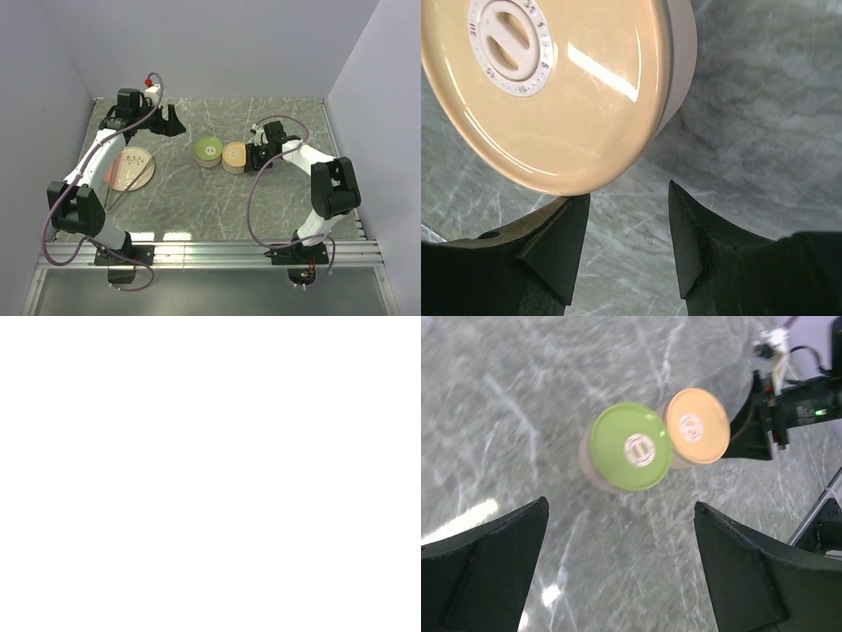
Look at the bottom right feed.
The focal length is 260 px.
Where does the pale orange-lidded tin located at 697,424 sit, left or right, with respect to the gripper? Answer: Right.
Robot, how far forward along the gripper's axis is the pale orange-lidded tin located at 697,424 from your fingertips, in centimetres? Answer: Approx. 21.7 centimetres.
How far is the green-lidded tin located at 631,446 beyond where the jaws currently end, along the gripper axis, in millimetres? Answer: Approx. 160 millimetres.
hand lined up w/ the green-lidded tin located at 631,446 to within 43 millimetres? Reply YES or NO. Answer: NO.
